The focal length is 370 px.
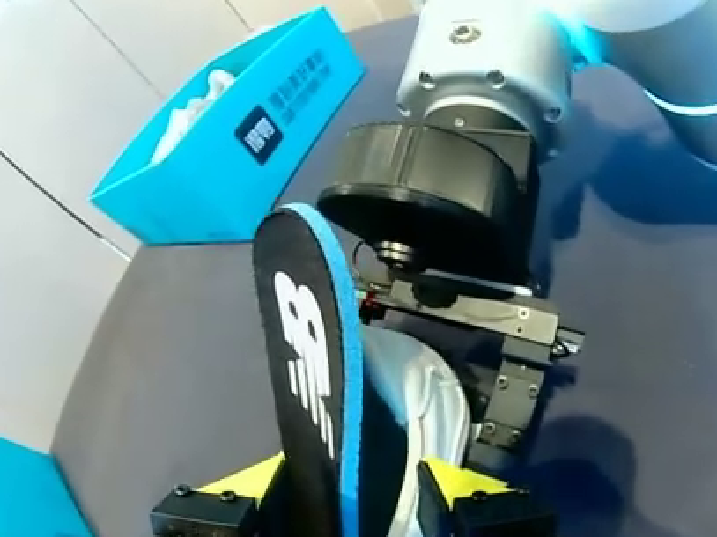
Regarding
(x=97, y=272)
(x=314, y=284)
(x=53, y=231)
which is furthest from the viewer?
(x=97, y=272)

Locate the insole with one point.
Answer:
(316, 363)

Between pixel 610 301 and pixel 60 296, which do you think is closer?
pixel 610 301

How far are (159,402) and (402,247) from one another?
13.31 inches

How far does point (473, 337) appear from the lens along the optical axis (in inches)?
9.10

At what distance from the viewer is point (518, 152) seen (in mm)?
136

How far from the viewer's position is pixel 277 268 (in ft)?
0.408

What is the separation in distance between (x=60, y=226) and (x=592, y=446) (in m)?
1.755

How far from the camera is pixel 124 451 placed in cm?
31.9

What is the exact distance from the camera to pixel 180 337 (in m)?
0.376

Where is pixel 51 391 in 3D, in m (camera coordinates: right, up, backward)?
(-1.337, -0.478, -1.142)

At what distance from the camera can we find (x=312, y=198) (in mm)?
402

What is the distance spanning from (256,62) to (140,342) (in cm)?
37.4

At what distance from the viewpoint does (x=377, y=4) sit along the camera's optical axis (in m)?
2.020

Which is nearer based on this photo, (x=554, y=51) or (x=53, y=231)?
(x=554, y=51)

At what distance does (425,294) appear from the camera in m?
0.158

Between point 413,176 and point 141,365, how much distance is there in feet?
1.377

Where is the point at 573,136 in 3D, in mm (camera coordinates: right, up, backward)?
(197, 129, -291)
